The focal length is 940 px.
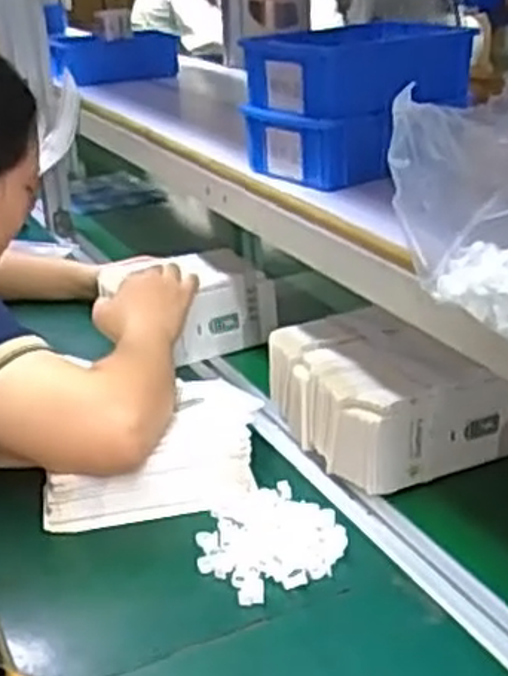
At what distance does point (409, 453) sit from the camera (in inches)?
31.48

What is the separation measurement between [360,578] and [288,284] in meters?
0.602

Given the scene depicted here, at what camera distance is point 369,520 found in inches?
30.74

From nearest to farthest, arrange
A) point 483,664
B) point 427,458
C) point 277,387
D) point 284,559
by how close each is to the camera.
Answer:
point 483,664, point 284,559, point 427,458, point 277,387

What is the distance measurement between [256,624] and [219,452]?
18.5 cm

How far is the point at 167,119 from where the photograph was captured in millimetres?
1506

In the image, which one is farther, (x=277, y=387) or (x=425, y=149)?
(x=277, y=387)

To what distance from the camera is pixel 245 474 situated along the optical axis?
2.672 feet

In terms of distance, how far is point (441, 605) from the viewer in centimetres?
67.9

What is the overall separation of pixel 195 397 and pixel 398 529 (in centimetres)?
24.7

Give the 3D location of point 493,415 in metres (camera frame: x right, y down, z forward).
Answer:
(0.210, 0.068, 0.825)

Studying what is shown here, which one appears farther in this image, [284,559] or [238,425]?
[238,425]

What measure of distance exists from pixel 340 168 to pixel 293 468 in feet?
0.880

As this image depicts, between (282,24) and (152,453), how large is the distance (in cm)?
44.3

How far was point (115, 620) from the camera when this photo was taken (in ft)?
2.255

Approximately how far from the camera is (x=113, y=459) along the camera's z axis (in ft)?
2.487

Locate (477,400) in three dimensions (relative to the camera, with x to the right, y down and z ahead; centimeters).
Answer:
(19.2, 5.4, 80.9)

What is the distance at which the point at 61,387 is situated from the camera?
76.2 cm

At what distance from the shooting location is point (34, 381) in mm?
770

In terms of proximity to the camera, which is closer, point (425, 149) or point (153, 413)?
point (425, 149)

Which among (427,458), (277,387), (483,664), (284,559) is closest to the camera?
(483,664)

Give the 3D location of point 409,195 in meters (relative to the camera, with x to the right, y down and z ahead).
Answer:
(0.108, -0.099, 0.662)

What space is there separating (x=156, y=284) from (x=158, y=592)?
15.54 inches
